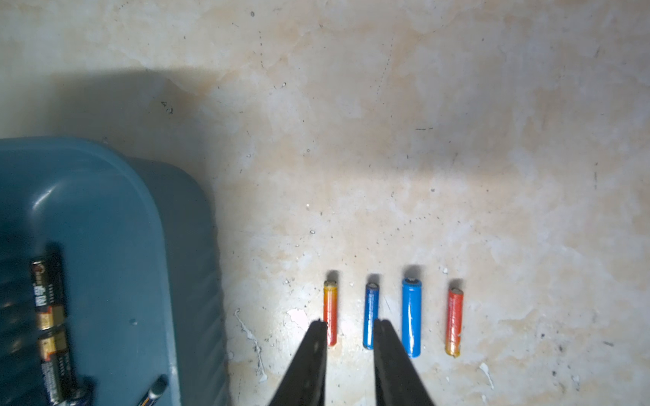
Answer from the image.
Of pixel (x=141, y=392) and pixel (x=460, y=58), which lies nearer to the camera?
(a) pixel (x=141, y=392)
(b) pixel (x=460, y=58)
b
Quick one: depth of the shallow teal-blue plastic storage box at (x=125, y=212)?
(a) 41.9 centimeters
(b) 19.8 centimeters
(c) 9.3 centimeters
b
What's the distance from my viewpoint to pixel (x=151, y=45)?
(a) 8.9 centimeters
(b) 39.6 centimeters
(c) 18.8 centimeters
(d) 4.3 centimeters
c
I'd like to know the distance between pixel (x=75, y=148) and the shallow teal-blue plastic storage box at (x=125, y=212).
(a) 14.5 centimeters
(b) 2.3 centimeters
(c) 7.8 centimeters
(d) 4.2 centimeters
c
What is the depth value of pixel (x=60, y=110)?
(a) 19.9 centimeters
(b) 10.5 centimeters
a
